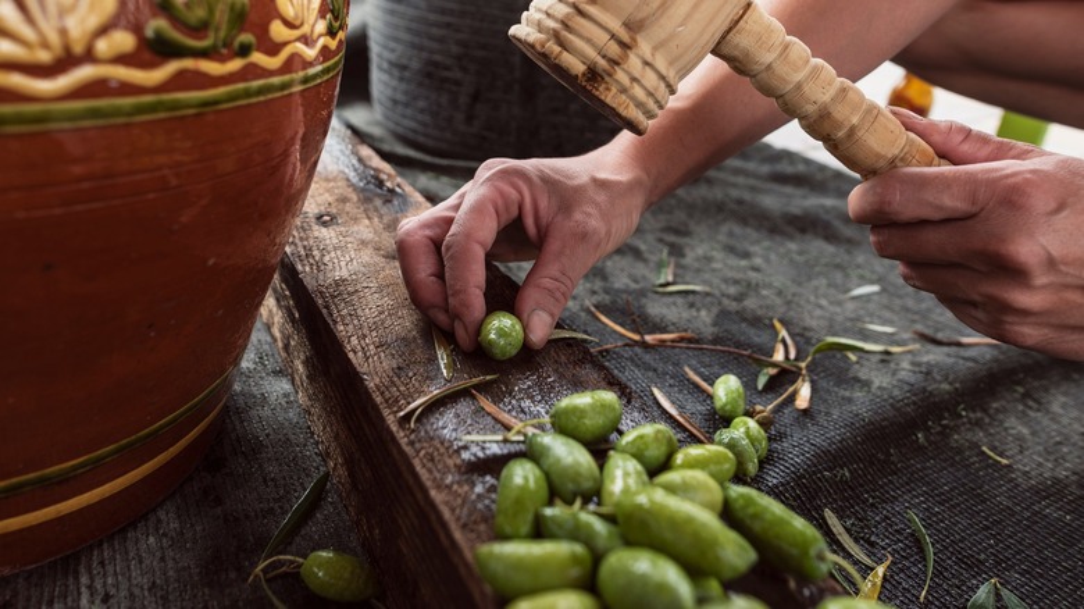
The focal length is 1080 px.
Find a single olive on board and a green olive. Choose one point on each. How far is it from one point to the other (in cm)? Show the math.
Single olive on board: pixel (534, 566), depth ≈ 22.4 cm
Green olive: pixel (684, 533), depth ≈ 22.4 cm
Gap across the image ≈ 3.2 cm
Depth gap = 22.4 - 22.4 = 0.0 cm
Straight-line distance = √(gap across the image² + depth gap²) = √(3.2² + 0.0²) = 3.2 cm
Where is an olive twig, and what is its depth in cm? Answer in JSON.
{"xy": [708, 346], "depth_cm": 44.0}
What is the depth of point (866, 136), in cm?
30.8
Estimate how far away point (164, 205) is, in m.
0.240
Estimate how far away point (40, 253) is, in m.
0.229
